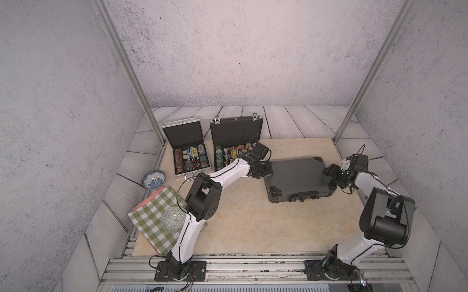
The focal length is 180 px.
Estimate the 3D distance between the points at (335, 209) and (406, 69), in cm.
67.8
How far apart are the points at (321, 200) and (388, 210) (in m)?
0.447
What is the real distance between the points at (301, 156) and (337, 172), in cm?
31.9
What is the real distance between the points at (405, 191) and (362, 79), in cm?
57.4
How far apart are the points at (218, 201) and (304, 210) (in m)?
0.543
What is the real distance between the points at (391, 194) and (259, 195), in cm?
57.0
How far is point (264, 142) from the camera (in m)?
1.238
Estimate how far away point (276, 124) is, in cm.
118.1
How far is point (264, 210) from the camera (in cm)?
91.9
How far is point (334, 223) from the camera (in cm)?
87.4
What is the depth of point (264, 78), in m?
0.957
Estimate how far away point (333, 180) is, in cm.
85.9
